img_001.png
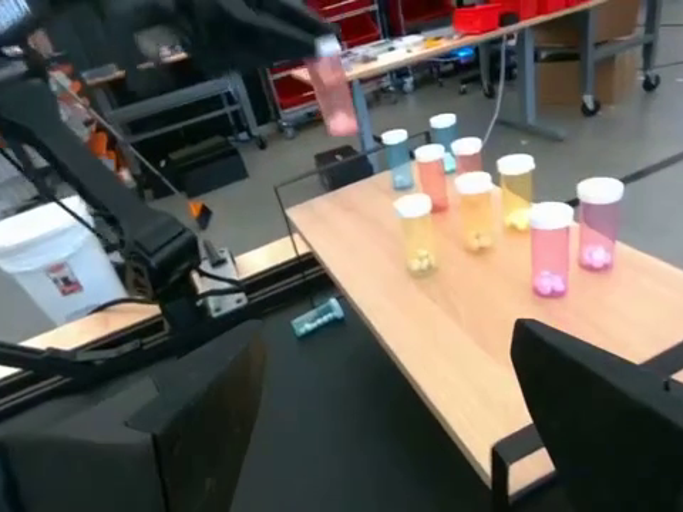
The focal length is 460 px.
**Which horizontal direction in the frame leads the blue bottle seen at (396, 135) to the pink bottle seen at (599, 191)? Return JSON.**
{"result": "right"}

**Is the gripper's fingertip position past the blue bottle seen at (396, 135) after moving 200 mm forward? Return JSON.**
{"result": false}

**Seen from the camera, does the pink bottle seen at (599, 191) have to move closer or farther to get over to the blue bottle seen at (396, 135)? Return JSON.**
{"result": "farther"}

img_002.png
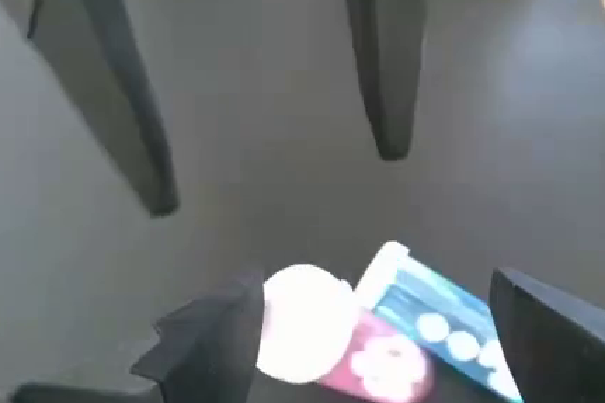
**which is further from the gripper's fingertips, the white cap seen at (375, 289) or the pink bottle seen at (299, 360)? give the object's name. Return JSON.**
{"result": "white cap"}

